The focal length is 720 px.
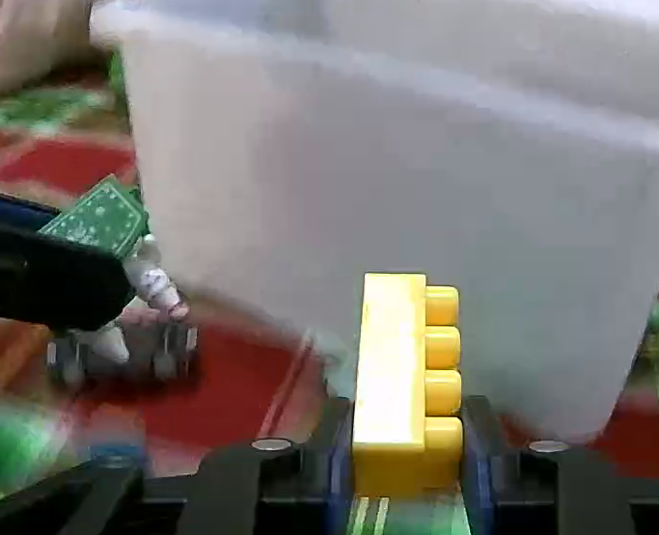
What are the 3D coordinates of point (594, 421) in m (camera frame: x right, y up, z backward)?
(0.106, -0.063, -0.274)

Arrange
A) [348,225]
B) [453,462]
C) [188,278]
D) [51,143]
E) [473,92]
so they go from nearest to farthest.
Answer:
[453,462] < [473,92] < [348,225] < [188,278] < [51,143]

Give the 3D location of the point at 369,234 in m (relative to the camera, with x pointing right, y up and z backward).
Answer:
(0.015, 0.013, -0.277)

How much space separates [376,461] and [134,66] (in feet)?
0.771

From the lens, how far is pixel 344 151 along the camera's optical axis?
26.1 centimetres

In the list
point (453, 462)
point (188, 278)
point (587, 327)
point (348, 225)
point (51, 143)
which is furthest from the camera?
point (51, 143)

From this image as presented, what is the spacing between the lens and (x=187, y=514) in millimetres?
80

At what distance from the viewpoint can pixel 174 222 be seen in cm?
34.1

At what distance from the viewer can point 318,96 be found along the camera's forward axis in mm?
252

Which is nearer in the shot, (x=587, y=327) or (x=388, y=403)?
(x=388, y=403)

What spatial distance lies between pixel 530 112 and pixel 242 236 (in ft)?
0.498

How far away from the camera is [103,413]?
0.277 meters

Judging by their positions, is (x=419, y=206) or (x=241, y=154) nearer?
(x=419, y=206)

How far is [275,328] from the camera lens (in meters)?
0.332

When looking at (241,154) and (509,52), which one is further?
(509,52)

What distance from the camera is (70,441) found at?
10.38 inches

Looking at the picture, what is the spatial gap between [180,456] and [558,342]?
5.79 inches

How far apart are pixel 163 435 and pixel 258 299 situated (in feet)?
0.291

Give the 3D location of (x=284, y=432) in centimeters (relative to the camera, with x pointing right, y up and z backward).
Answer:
(-1.8, -6.3, -27.1)

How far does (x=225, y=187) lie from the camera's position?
30.7 centimetres

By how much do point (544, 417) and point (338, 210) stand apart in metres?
0.119

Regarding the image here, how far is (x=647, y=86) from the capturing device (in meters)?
0.336

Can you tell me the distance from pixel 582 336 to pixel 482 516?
0.556 ft
